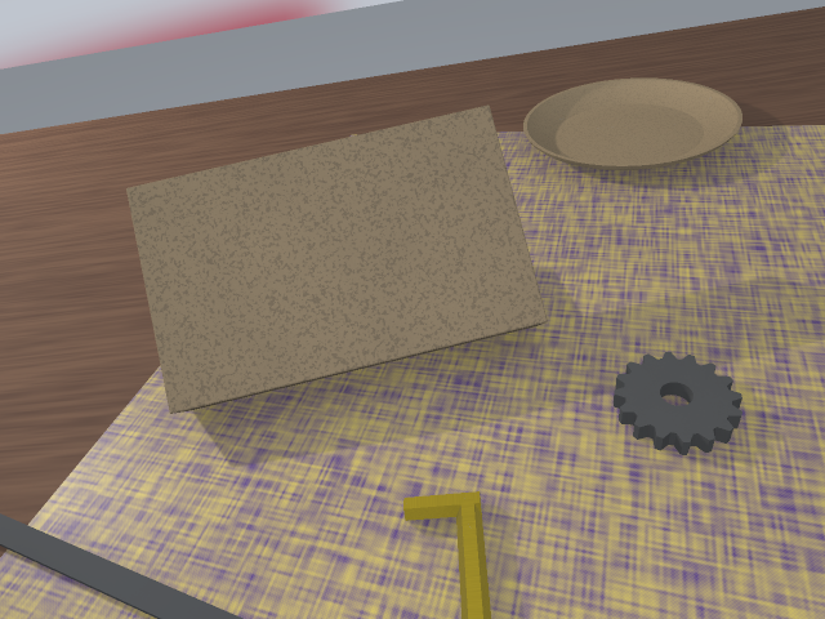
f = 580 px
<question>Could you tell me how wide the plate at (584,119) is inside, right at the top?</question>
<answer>Approximately 0.128 meters</answer>
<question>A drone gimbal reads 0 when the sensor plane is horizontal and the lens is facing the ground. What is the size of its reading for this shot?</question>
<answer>Approximately 50 deg</answer>
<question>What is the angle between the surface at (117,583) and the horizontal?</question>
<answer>Approximately 0 deg</answer>
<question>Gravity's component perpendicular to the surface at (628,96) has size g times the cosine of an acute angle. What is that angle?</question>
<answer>Approximately 24 deg</answer>
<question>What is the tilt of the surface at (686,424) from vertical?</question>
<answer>Approximately 90 deg</answer>
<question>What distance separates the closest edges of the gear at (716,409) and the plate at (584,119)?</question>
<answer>Approximately 0.142 meters</answer>
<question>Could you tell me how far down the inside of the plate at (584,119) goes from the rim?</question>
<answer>Approximately 0.011 meters</answer>
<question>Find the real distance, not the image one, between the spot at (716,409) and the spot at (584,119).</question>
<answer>Approximately 0.265 meters</answer>
